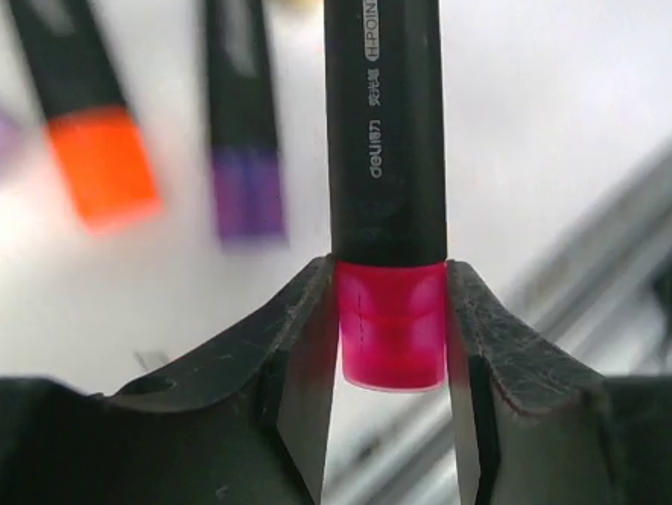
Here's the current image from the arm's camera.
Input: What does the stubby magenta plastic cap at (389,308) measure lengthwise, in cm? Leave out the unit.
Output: 2.4
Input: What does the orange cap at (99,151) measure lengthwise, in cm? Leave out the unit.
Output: 3.7
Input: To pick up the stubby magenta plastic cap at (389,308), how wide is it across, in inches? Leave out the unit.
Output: 0.7
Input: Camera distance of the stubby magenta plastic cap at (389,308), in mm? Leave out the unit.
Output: 123
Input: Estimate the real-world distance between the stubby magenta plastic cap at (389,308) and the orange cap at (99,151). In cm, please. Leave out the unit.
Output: 12.7
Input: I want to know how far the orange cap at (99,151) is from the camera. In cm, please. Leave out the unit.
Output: 19.4
